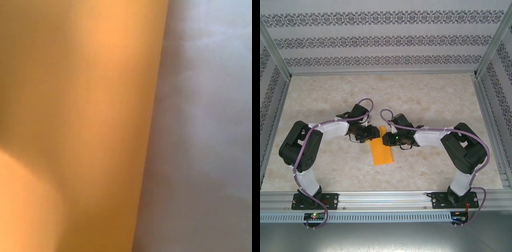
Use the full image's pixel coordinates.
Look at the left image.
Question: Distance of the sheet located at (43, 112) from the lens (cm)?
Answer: About 10.2 cm from the camera.

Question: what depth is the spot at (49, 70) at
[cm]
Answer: Approximately 10.1 cm.

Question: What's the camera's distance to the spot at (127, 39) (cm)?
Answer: It's 8.5 cm away.

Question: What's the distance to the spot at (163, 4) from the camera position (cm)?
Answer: That's 8.8 cm.

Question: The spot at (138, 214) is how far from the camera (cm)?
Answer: Around 9.3 cm.

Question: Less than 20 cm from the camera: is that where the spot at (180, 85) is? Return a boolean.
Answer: true

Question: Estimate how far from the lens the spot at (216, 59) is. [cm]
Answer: The spot at (216, 59) sits about 8.9 cm away.

